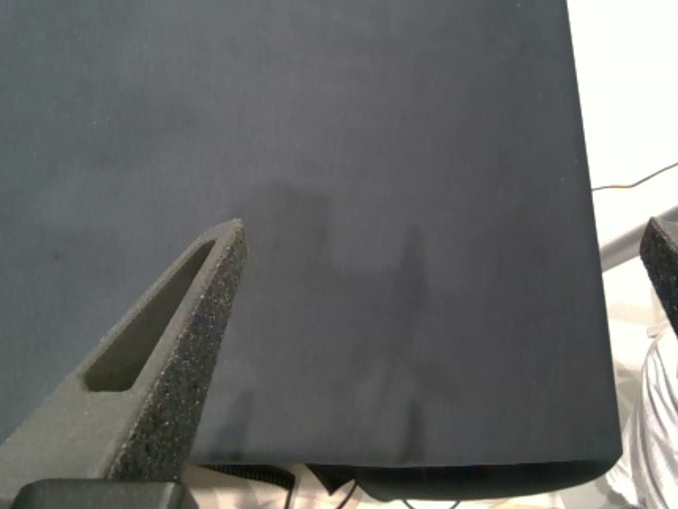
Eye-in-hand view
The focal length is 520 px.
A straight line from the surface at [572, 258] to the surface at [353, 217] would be 168 mm long.
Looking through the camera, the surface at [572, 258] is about 368 mm away.
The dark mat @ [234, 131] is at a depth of 358 mm.
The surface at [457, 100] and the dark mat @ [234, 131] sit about 173 mm from each other.
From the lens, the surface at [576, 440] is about 326 mm away.
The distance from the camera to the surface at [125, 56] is 362 mm.
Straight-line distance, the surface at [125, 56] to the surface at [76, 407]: 339 mm.
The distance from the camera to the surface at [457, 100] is 398 mm.
